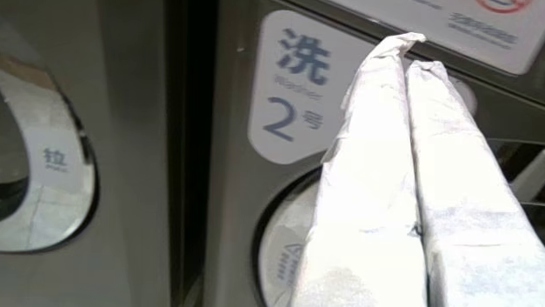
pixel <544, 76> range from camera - 33.8 cm
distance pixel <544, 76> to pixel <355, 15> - 13.2 cm
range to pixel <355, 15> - 38.0 cm
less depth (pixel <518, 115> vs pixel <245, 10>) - pixel <518, 115>
